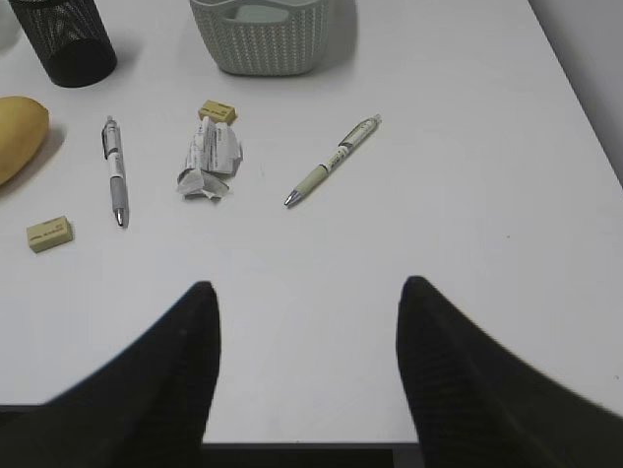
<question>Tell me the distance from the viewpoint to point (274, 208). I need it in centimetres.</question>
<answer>43.2cm</answer>
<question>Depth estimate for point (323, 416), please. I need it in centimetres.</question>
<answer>33.0cm</answer>
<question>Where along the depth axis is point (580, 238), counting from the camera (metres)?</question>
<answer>0.402m</answer>
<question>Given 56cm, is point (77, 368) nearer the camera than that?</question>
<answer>yes</answer>
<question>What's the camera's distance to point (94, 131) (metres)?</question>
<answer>0.499m</answer>
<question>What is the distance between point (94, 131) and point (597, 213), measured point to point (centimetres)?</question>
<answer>48.4cm</answer>
